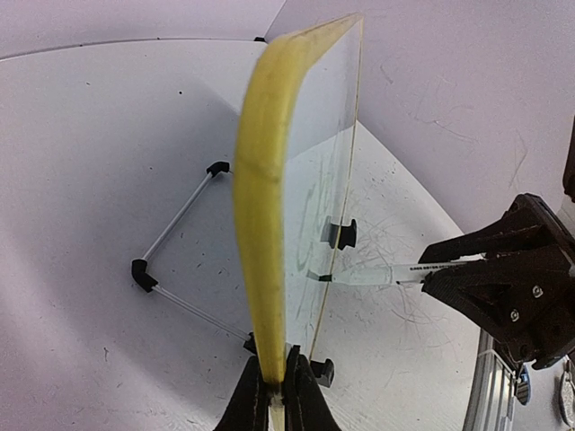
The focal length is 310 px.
Input: What's the depth to pixel (505, 67)?
1. 43 centimeters
2. 22 centimeters
Output: 1. 43 centimeters
Input: What distance is pixel (205, 71) from the camera at?
1. 71 centimeters
2. 44 centimeters
Output: 2. 44 centimeters
Input: What's the range from the camera to pixel (147, 171)?
1. 14 centimeters
2. 27 centimeters
Output: 2. 27 centimeters
